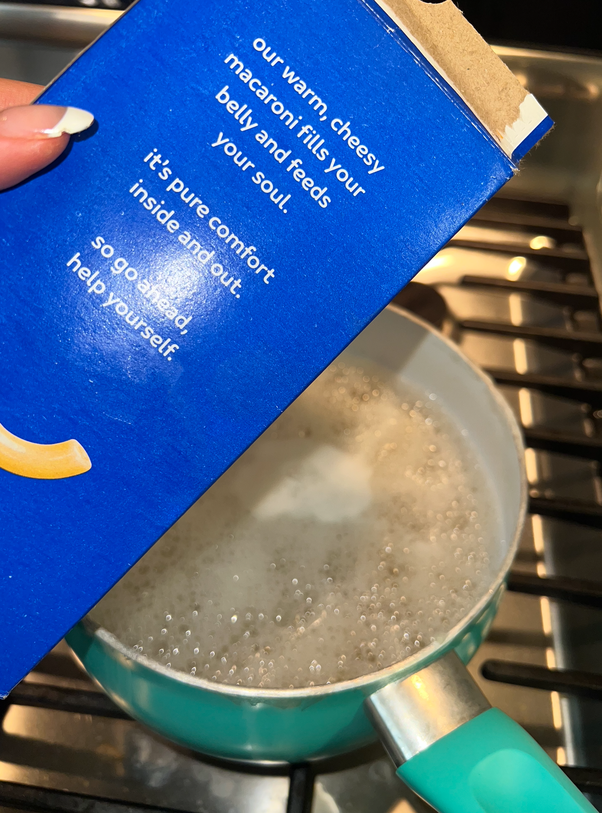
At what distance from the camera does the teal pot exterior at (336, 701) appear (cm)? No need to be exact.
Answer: Close to 36 centimeters.
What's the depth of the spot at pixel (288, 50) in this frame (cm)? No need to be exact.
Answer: About 34 centimeters from the camera.
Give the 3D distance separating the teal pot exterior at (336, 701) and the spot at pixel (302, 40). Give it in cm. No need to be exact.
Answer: My estimate is 21 centimeters.
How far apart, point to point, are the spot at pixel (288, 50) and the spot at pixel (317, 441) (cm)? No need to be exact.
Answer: I'd say 21 centimeters.
